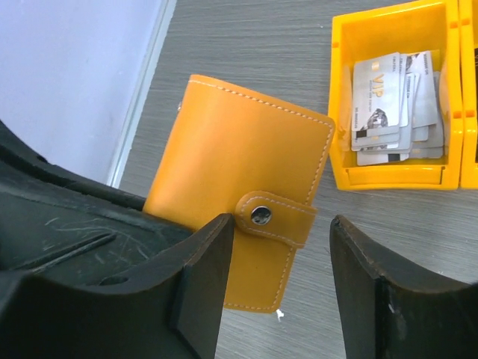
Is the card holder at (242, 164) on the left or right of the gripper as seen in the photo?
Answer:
That's left.
